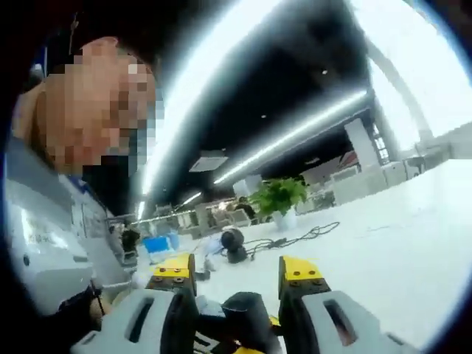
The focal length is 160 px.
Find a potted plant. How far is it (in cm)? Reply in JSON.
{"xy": [277, 197], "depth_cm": 86.7}
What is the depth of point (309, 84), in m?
2.323
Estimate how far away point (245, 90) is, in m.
2.257
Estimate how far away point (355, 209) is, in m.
0.656
